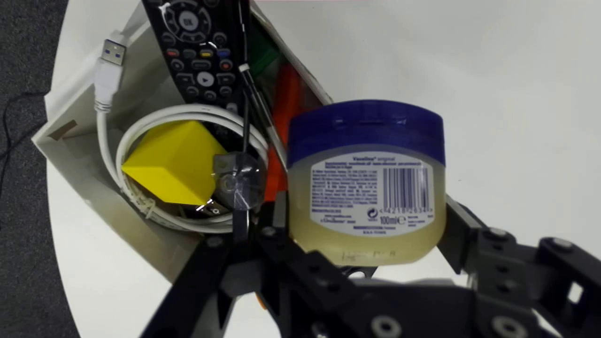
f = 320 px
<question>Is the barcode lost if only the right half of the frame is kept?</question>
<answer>no</answer>
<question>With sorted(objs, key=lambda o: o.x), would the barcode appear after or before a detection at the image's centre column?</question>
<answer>after</answer>
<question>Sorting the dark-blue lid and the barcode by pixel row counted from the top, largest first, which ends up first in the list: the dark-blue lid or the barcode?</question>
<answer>the barcode</answer>
